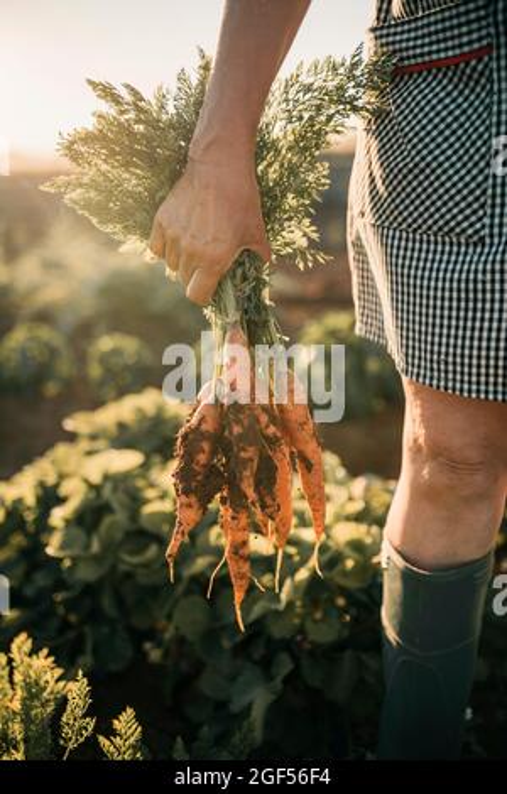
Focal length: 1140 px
### What's the bunch of carrots at (242, 303)'s width, in cm? Digits only.
25

### Determine the length of the orange carrot at (306, 455). [cm] Digits only.
18

### What is the longest dimension of the bunch of carrots at (242, 303), in cm? Digits only.
49

